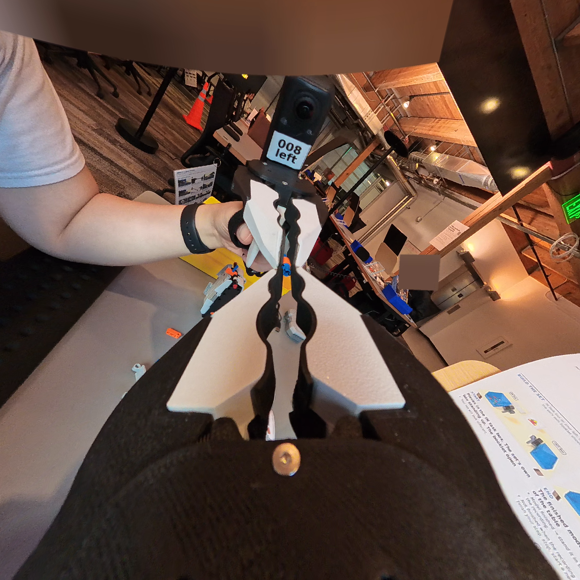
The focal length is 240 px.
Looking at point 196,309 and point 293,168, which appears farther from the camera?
point 196,309

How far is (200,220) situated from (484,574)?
1.118 ft

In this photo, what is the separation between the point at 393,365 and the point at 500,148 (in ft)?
12.19

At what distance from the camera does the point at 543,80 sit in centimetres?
230.9

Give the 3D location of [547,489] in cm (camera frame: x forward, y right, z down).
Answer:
(32.0, 33.9, 26.2)

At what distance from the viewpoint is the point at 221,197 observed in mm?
2108

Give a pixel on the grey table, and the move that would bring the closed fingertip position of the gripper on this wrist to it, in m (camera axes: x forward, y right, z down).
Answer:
(78, 361), offset (0.146, -0.258, 0.101)

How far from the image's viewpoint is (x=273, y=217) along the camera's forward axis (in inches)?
6.96

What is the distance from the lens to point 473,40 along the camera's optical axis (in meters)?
2.08

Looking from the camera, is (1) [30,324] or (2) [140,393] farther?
(1) [30,324]

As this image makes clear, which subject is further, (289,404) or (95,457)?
(289,404)

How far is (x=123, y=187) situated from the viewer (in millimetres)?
1825

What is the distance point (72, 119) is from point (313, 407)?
2.88m

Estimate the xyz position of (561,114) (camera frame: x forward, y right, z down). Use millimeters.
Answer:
(2488, 2775, -1790)

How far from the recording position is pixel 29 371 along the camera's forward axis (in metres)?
0.26

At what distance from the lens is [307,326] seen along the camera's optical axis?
0.10m

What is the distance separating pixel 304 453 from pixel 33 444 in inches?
12.84

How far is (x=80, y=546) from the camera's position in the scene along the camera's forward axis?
40 mm
